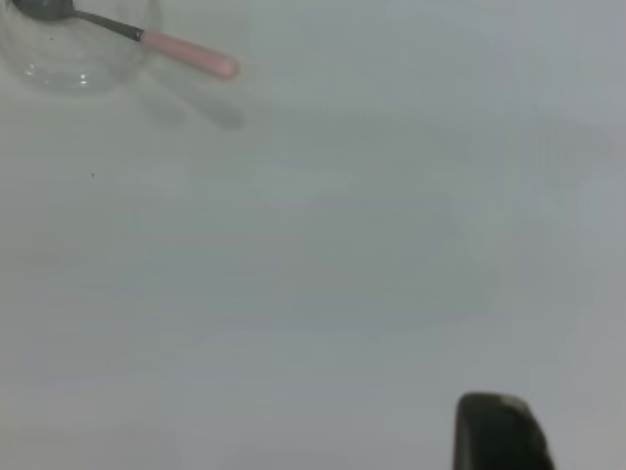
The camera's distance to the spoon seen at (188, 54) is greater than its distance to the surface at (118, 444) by 0.079 m.
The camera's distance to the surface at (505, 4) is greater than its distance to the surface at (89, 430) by 0.116 m.
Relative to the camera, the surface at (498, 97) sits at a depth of 0.548 m.
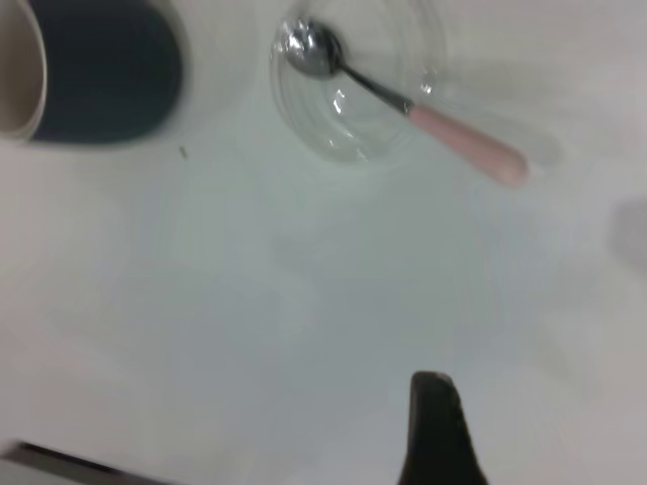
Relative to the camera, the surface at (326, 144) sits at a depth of 0.320 m.
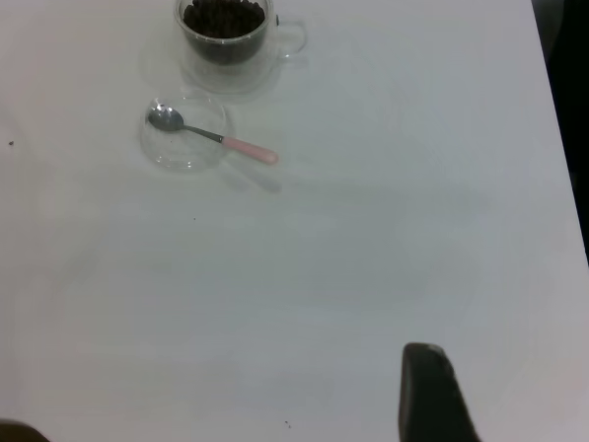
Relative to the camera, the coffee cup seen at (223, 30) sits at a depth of 0.547 m.
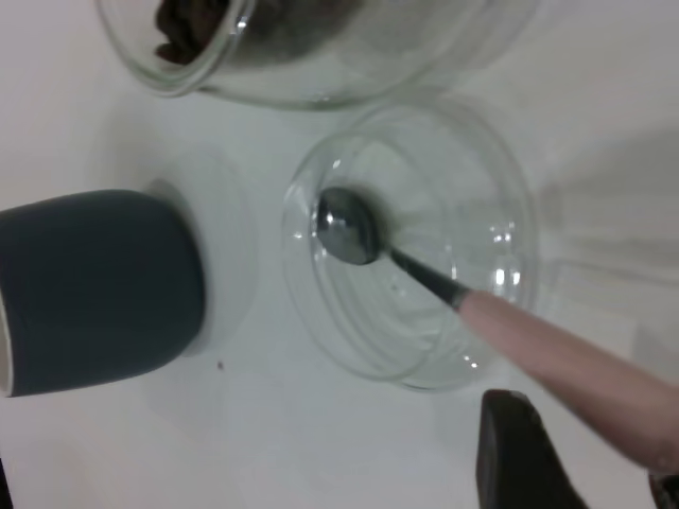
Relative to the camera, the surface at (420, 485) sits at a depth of 0.220 m.
